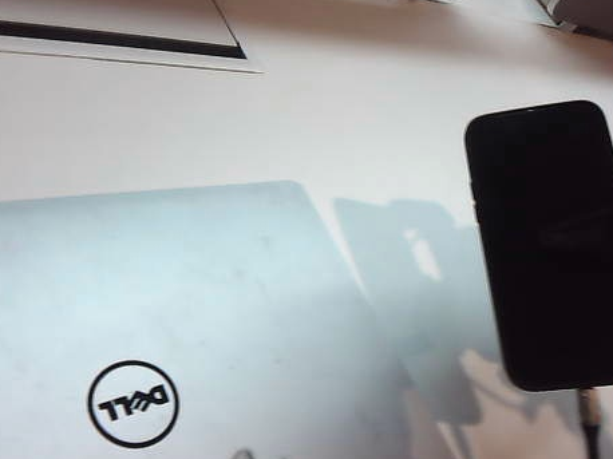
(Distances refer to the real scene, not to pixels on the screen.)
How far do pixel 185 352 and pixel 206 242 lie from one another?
0.232ft

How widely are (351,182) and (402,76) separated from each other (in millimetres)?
201

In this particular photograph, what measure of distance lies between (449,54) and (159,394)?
575mm

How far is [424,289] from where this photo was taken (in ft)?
1.46

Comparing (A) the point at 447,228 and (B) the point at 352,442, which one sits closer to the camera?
(B) the point at 352,442

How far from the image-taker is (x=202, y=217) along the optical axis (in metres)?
0.35

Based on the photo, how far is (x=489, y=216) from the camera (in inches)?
13.43

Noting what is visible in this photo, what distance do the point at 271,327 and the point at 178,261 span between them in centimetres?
6.1

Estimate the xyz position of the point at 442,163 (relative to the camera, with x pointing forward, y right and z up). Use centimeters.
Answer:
(56.5, 12.7, 6.1)

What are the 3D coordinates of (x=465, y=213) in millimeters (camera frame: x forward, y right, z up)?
(532, 140, 14)

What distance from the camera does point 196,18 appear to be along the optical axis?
508mm

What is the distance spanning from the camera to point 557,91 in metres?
0.83

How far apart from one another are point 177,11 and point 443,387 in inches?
14.07

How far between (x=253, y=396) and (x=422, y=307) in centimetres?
17.3

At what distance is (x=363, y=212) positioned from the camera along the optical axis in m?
0.46

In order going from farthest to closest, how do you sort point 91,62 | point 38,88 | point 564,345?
point 91,62 > point 38,88 > point 564,345

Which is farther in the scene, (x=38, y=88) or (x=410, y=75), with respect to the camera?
(x=410, y=75)

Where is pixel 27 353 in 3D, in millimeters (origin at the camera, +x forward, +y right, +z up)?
(262, -119, -53)

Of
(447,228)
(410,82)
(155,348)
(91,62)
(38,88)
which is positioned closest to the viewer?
(155,348)

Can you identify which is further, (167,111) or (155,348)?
(167,111)

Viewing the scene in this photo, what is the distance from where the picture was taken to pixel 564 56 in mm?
927

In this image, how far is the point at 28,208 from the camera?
0.30m

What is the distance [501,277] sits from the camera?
1.095 ft
